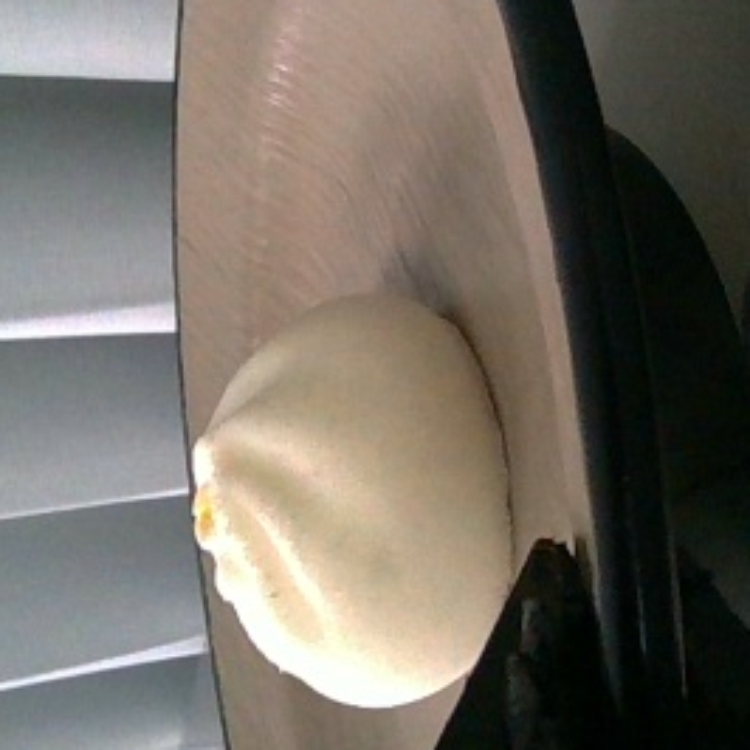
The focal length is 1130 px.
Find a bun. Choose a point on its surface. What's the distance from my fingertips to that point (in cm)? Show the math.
Where the fingertips would meet: pixel (571, 572), depth ≈ 10.0 cm
Bun: pixel (356, 492), depth ≈ 14.7 cm
Forward = object depth - fingertip depth = 14.7 - 10.0 = 4.7 cm
Right of the fingertips ≈ -2.4 cm
Down from the fingertips ≈ 0.0 cm
Total distance = √(forward² + right² + down²) = √(4.7² + (-2.4)² + 0.0²) = 5.3 cm
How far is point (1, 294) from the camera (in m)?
0.345
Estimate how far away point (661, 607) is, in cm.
7.3
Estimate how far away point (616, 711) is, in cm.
7.4
